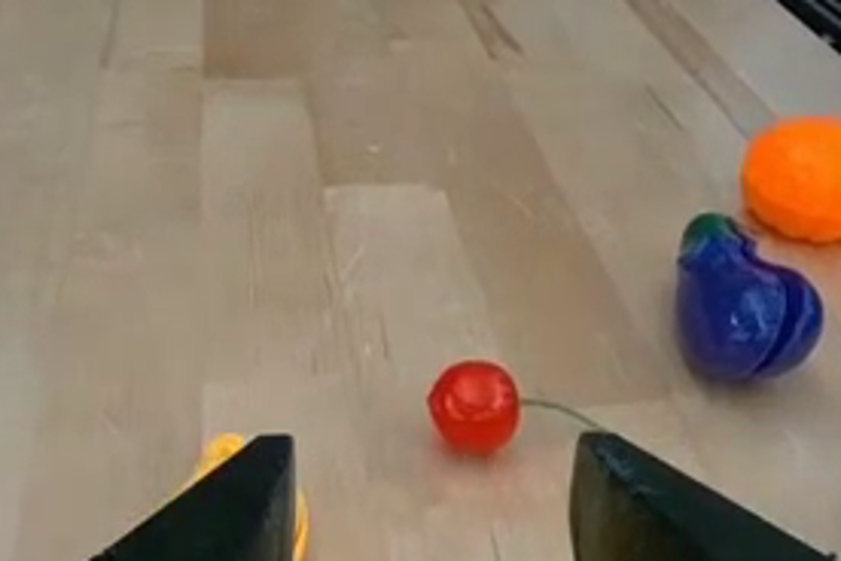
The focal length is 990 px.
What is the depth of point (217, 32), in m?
0.507
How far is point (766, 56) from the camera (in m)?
0.501
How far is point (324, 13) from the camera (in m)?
0.529
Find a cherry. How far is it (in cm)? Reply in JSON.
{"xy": [476, 403], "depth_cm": 26.4}
